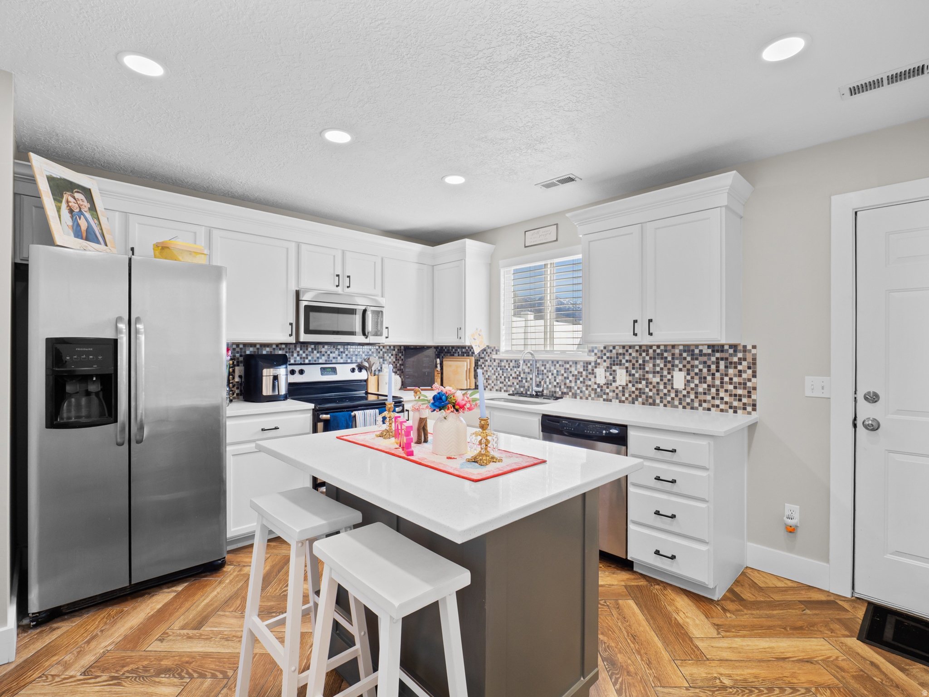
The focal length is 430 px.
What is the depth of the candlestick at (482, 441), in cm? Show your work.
Edges: (484, 416), (484, 466)
Real size ≈ 17.1 cm
Size in the image = 466 - 416 = 50 px
Distance = focal length * real size / size in the image = 430 * 17.1 / 50 = 147.1 cm
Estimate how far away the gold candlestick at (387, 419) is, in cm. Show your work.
Edges: (393, 403), (383, 438)
Real size ≈ 16.6 cm
Size in the image = sqrt((393 - 383)^2 + (438 - 403)^2) = 36 px
Distance = focal length * real size / size in the image = 430 * 16.6 / 36 = 198.3 cm
